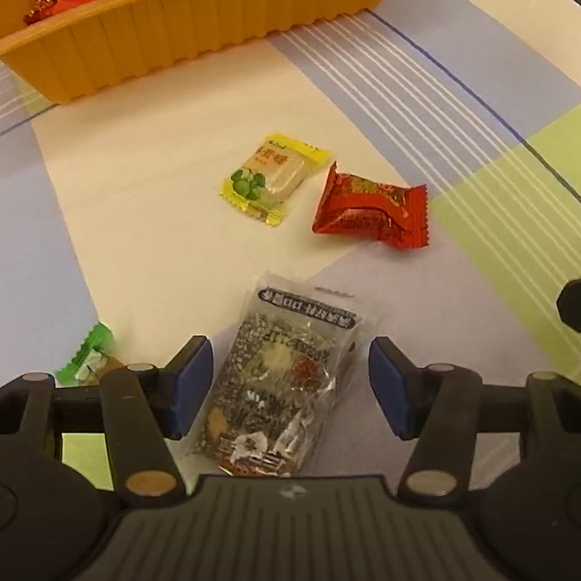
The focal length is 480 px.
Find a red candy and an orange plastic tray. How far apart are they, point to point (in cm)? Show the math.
Red candy: at (359, 207), depth ≈ 18.7 cm
Orange plastic tray: at (160, 22), depth ≈ 22.1 cm
Gap in the image plane ≈ 13.4 cm
Depth gap = 22.1 - 18.7 = 3.4 cm
Total distance = √(gap in the image plane² + depth gap²) = √(13.4² + 3.4²) = 13.8 cm
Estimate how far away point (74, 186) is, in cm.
22.1
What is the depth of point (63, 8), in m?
0.253
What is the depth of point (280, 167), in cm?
20.8
